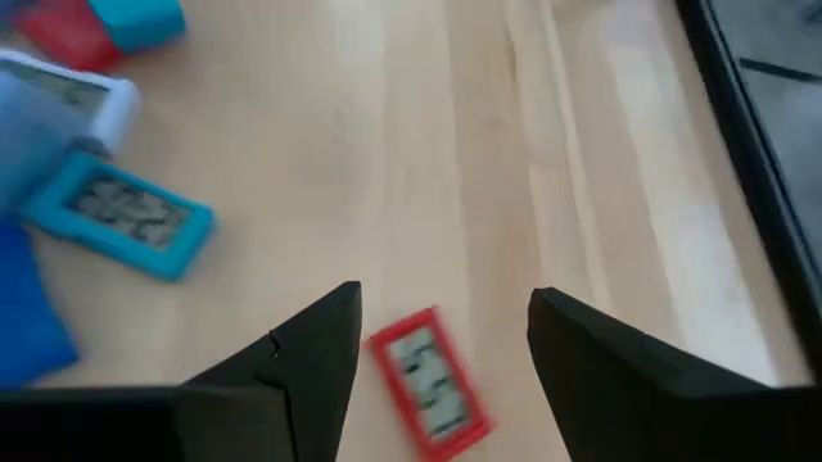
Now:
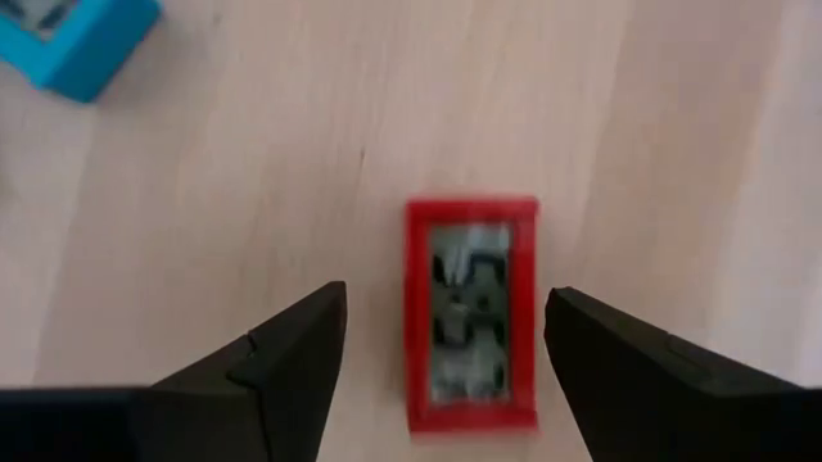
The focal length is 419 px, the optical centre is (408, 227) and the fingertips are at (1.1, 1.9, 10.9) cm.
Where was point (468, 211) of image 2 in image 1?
[405, 325]
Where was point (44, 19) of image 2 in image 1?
[159, 240]
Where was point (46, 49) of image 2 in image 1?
[166, 255]
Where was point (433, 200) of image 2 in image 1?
[386, 327]
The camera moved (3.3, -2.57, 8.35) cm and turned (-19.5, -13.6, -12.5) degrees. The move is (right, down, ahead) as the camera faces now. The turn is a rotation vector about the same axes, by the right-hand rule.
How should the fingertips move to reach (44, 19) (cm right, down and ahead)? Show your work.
In image 1: (159, 240)
Lens distortion: small
Corrected for the turn = (159, 240) rotated by (19.5, 13.6, 12.5) degrees = (286, 57)
Parallax in x = 286 - 44 = 242 px
Pixels from centre = 286 - 408 = -122 px
Depth = (focal length × move right - pixels from centre × move ahead) / parallax = (419 × 3.3 - (-122) × 8.35) / 242 = (1382.7 - (-1018.7)) / 242 = 2401.4 / 242 = 9.9 cm
Right of the camera = (x - centre x) × depth / focal length = (44 - 408) × 9.9 / 419 = -8.6 cm
Down from the camera = (y - centre y) × depth / focal length = (19 - 227) × 9.9 / 419 = -4.9 cm
From the fingertips = (right, down, depth) - fingertips = (-8.6, -4.9, 9.9) - (1.1, 1.9, 10.9) = (-9.7, -6.8, -1.0) cm
Is that point where the fingertips would close? no
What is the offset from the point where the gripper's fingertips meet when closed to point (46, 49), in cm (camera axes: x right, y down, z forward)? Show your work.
In image 1: (166, 255)
Lens distortion: small
Corrected for the turn = (166, 255) rotated by (19.5, 13.6, 12.5) degrees = (291, 73)
Parallax in x = 291 - 46 = 245 px
Pixels from centre = 291 - 408 = -117 px
Depth = (focal length × move right - pixels from centre × move ahead) / parallax = (419 × 3.3 - (-117) × 8.35) / 245 = (1382.7 - (-976.95)) / 245 = 2359.65 / 245 = 9.6 cm
Right of the camera = (x - centre x) × depth / focal length = (46 - 408) × 9.6 / 419 = -8.3 cm
Down from the camera = (y - centre y) × depth / focal length = (49 - 227) × 9.6 / 419 = -4.1 cm
From the fingertips = (right, down, depth) - fingertips = (-8.3, -4.1, 9.6) - (1.1, 1.9, 10.9) = (-9.4, -6.0, -1.3) cm
Is that point where the fingertips would close? no
